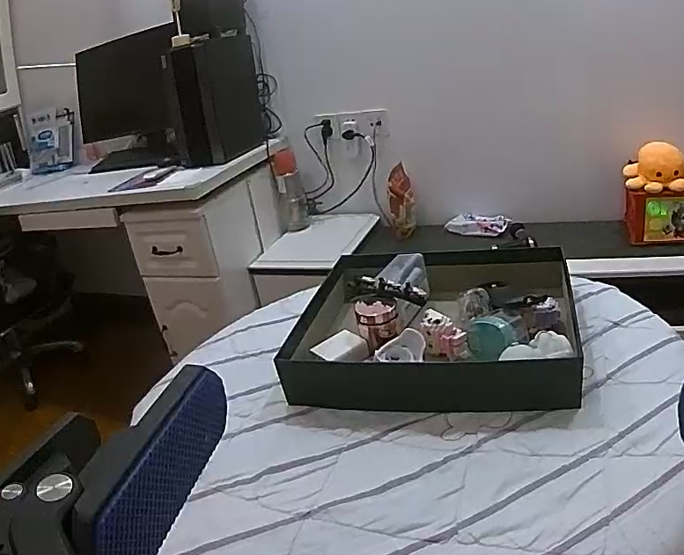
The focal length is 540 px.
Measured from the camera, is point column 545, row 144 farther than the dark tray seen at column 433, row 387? Yes
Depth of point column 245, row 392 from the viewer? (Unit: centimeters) 55.4 cm, roughly.
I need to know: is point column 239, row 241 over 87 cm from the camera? Yes
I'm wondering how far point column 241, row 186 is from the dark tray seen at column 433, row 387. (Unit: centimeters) About 123.9 cm.
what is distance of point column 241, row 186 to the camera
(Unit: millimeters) Roughly 1588 mm.
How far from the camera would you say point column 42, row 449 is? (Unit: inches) Roughly 5.4 in.
